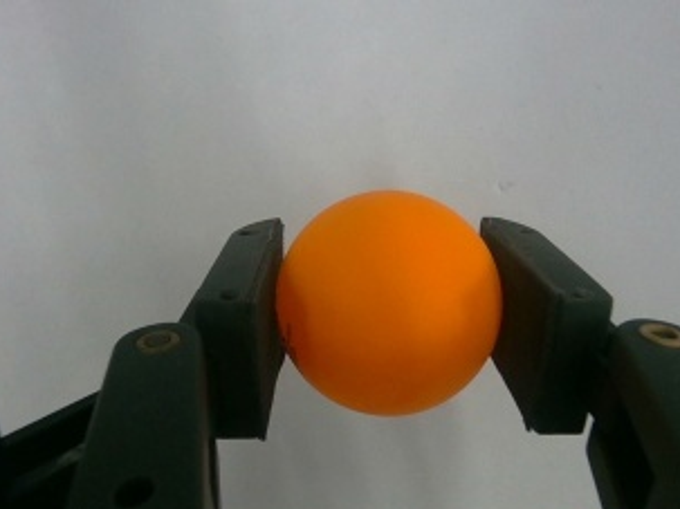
**width of the orange ball @ column 389, row 299? Tell me briefly.**
Looks like 0.039 m.

**What depth does the camera see the orange ball @ column 389, row 299 at? Tell me briefly.**
Somewhere near 0.077 m.

